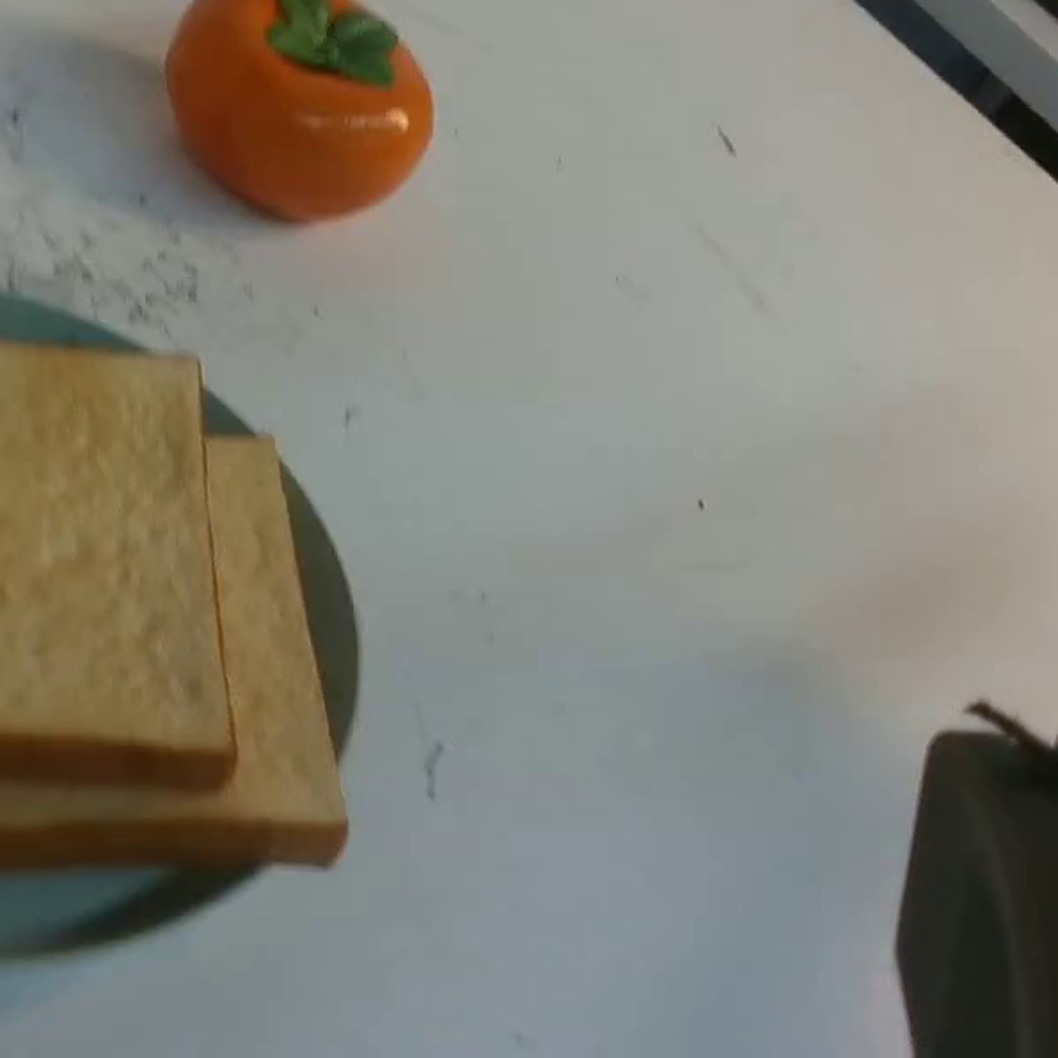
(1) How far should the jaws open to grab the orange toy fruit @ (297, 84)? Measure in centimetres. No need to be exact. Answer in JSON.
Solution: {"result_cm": 8}
